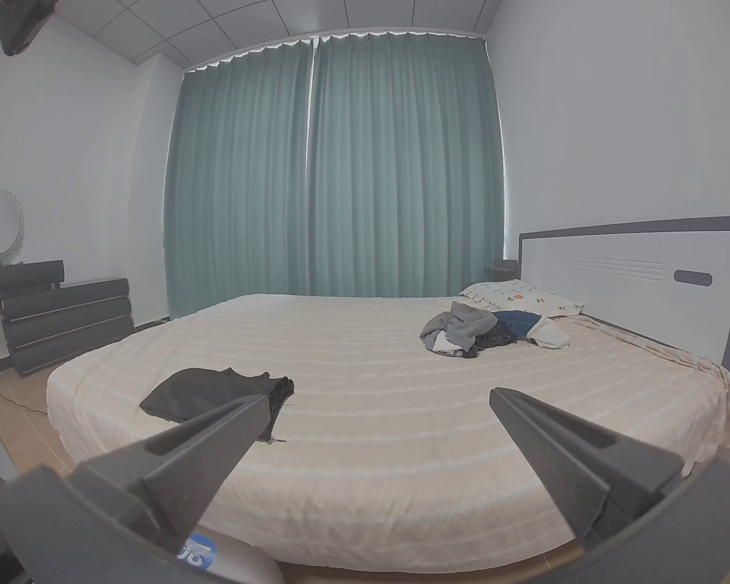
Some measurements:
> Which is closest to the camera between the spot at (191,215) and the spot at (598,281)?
spot at (598,281)
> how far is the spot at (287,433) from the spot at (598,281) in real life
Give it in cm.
131.1
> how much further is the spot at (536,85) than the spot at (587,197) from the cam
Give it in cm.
17.4
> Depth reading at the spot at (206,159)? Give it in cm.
194.2
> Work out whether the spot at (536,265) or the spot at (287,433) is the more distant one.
spot at (536,265)
